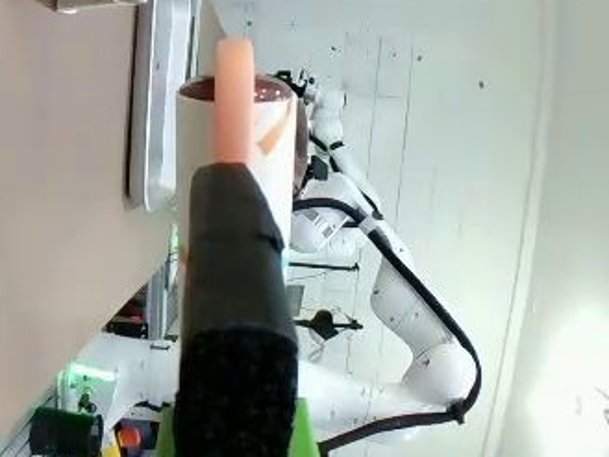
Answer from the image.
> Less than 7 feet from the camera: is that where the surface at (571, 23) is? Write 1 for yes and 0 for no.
0
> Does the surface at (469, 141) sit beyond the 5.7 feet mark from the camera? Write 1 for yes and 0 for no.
1
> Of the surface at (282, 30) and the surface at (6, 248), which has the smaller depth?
the surface at (6, 248)
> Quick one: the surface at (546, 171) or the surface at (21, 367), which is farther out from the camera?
the surface at (546, 171)
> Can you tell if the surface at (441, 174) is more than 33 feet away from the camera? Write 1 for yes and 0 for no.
0
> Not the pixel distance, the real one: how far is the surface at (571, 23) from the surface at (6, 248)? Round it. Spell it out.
twelve feet
